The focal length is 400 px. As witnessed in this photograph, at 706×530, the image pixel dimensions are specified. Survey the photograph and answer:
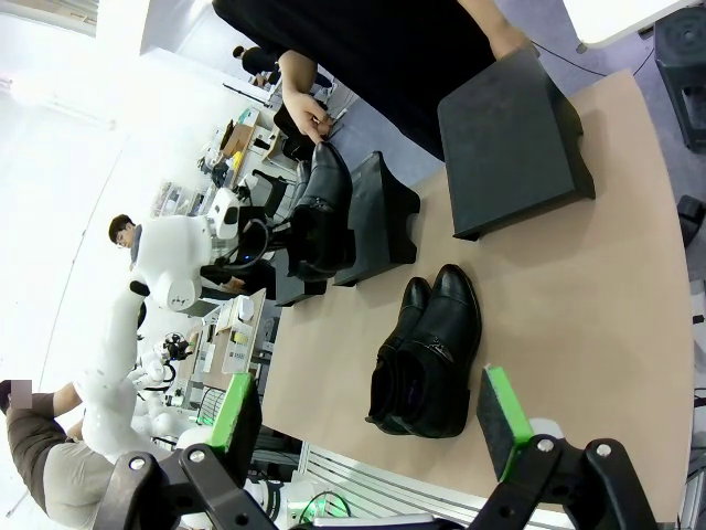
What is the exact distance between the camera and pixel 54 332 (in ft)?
11.901

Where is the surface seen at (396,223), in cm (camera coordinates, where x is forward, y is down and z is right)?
(78.0, -9.7, 8.4)

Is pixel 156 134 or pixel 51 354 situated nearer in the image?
pixel 51 354

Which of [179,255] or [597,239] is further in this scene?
[179,255]

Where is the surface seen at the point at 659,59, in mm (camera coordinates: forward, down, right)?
(735, -575, 820)

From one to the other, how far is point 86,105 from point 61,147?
1.956 feet

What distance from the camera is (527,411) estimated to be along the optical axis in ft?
1.494

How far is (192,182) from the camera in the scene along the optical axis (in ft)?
16.392

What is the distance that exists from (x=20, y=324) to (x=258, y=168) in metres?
3.294

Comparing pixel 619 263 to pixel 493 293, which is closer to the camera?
pixel 619 263

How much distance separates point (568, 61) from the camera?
148.7 cm

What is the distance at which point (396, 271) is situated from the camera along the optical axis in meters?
0.824

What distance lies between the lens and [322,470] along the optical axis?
1.065 metres

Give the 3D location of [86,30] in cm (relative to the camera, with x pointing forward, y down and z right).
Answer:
(293.4, -252.0, -277.9)

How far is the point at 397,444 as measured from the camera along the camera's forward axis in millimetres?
641

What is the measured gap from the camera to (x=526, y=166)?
48.8 centimetres

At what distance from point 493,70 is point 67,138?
16.946 ft

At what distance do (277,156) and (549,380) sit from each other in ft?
14.177

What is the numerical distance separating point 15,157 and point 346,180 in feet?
16.087

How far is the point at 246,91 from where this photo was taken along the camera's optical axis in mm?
4126

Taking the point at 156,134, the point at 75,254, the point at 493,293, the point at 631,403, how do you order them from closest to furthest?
the point at 631,403 < the point at 493,293 < the point at 75,254 < the point at 156,134

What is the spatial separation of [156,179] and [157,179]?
0.016 meters

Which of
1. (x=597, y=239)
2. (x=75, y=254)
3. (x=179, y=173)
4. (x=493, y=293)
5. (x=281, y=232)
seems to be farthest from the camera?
(x=179, y=173)
